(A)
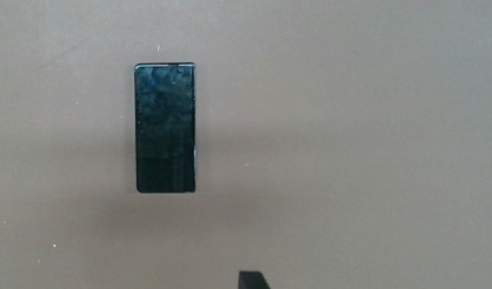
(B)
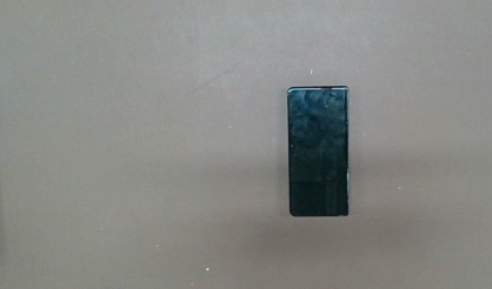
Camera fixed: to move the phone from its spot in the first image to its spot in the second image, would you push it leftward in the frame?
no
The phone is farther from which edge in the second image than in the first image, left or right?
left
